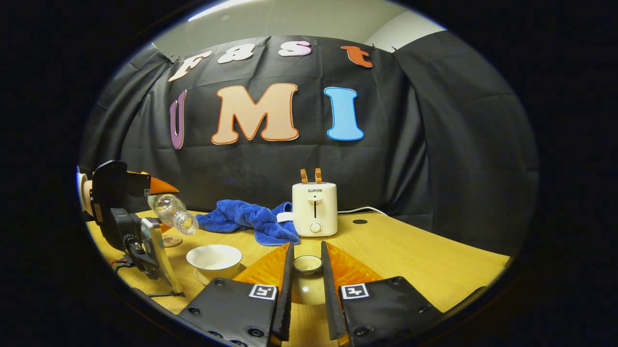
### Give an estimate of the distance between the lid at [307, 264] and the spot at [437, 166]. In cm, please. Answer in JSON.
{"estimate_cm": 69.4}

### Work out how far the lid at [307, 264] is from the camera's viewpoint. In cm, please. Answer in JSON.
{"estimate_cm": 11.1}

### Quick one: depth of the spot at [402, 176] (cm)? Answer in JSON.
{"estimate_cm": 61.6}

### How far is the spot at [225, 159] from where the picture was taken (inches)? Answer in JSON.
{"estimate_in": 24.2}

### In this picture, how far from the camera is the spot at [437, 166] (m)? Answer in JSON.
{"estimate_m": 0.504}

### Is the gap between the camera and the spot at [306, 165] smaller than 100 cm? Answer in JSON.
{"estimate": true}

